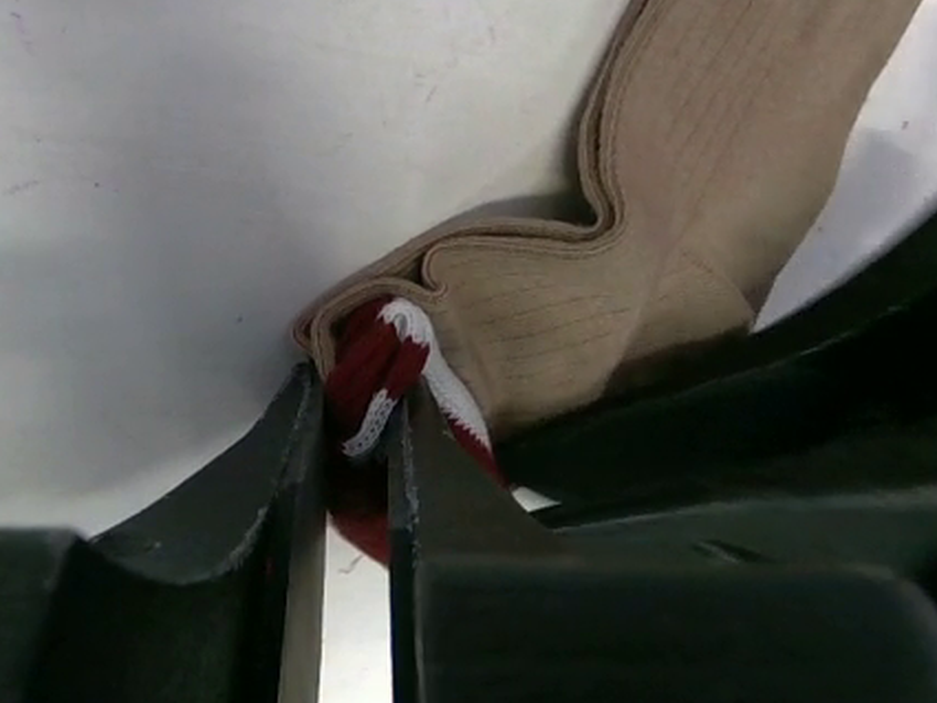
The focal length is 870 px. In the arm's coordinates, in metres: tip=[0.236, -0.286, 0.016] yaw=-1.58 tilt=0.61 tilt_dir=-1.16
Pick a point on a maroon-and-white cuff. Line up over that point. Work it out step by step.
Maroon-and-white cuff: pixel (400, 375)
Going straight down, the gripper lands at: (340, 357)
Offset right in the image ≈ 0.001 m
Offset up in the image ≈ 0.011 m (measured in the arm's xy plane; from this camera angle, the point appears below the landing spot)
Image right, in the arm's axes = (cos(yaw), sin(yaw)) = (cos(-1.58), sin(-1.58)) = (-0.009, -1.000)
Image up, in the arm's axes = (-sin(yaw), cos(yaw)) = (1.000, -0.009)
Move = offset right · image right + offset up · image up = 0.001 · (-0.009, -1.000) + 0.011 · (1.000, -0.009) = (0.011, -0.001) m
New position = tip + move = (0.236, -0.286) + (0.011, -0.001) = (0.247, -0.287) m
Distance to move = √(0.011² + (-0.001)²) = 0.011 m
Lined up before the move (within 0.02 m)? 0.011 < 0.02, so yes
